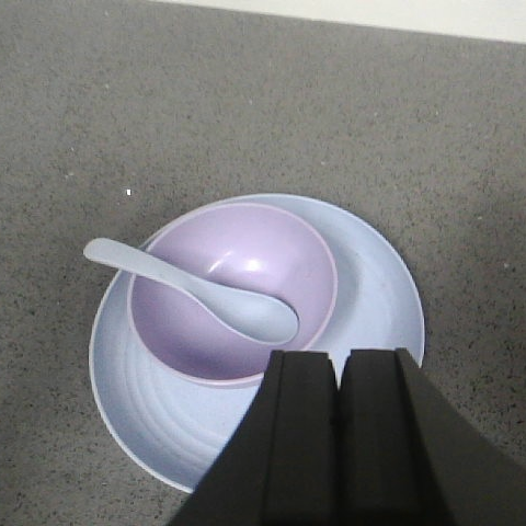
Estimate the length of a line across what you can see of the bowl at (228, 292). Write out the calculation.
Real size ≈ 13.1 cm
Edge pixels: (147, 348), (317, 232)
Apparent size = √((317 − 147)² + (348 − 232)²) = 206 px
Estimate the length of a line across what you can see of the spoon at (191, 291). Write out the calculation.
Real size ≈ 14.8 cm
Edge pixels: (83, 253), (297, 330)
Apparent size = √((297 − 83)² + (330 − 253)²) = 227 px
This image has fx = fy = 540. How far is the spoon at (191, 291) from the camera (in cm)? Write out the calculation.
Distance from the camera = focal length × real size ÷ apparent size = 540 × 14.8 ÷ 227 = 35.2 cm
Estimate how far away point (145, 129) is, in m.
0.507
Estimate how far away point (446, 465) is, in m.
0.070
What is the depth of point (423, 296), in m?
0.409
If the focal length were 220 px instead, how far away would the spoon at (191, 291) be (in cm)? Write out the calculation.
Distance from the camera = focal length × real size ÷ apparent size = 220 × 14.8 ÷ 227 = 14.3 cm
